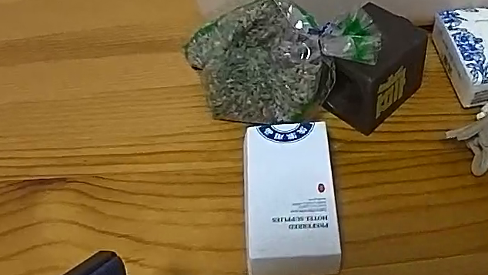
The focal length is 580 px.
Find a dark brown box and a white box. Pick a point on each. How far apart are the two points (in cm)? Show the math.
Dark brown box: at (364, 95), depth ≈ 21.6 cm
White box: at (287, 169), depth ≈ 20.3 cm
Offset across the image ≈ 3.9 cm
Depth offset = 21.6 - 20.3 = 1.3 cm
Distance = √(offset across the image² + depth offset²) = √(3.9² + 1.3²) = 4.1 cm
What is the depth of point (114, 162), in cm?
22.4
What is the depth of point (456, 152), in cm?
22.6
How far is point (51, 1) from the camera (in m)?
0.303
